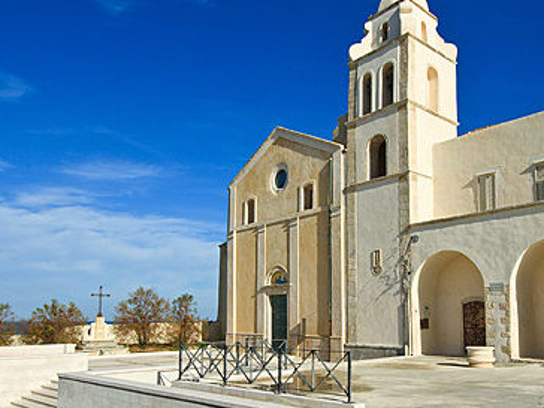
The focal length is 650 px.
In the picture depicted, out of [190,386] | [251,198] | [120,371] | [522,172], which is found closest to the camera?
[190,386]

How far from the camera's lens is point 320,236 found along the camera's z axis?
2458cm

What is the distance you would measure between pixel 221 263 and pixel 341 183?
32.7 ft

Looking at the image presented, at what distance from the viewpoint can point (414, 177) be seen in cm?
2127

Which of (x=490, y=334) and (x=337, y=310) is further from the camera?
(x=337, y=310)

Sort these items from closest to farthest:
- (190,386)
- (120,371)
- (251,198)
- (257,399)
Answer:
(257,399) → (190,386) → (120,371) → (251,198)

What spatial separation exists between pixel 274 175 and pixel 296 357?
8130 millimetres

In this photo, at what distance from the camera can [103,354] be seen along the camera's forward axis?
85.1 feet

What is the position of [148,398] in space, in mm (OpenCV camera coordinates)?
(-2310, 3665, 12338)

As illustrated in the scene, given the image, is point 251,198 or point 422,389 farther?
point 251,198

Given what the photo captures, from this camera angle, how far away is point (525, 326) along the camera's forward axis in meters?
17.9

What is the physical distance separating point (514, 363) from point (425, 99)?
9.84m

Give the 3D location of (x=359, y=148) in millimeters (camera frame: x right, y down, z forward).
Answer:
(3216, -2024, 23537)

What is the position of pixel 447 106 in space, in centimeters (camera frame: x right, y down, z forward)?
(643, -355, 2332)

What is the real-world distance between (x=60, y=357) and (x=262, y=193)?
38.9ft

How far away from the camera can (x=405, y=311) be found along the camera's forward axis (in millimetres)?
20391

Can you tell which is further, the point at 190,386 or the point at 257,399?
the point at 190,386

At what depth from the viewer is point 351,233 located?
23.0m

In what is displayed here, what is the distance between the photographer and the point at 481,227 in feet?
60.2

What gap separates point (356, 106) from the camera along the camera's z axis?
24.3m

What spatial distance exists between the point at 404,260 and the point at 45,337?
61.3ft

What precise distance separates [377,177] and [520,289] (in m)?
6.82

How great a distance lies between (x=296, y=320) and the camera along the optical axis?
25.2 meters
